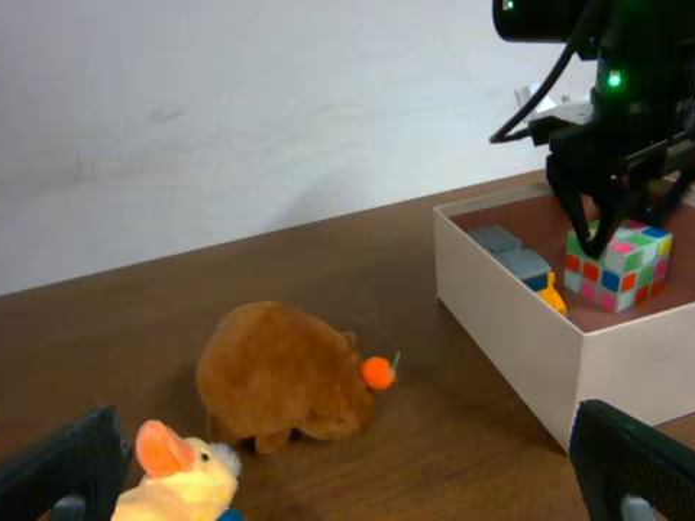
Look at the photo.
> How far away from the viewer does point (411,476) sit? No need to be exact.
approximately 11 inches
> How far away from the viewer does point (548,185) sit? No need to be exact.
approximately 16 inches
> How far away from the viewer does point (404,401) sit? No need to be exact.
approximately 13 inches
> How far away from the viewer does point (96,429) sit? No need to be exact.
approximately 3 inches
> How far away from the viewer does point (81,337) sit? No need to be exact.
approximately 18 inches
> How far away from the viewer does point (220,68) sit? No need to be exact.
approximately 21 inches
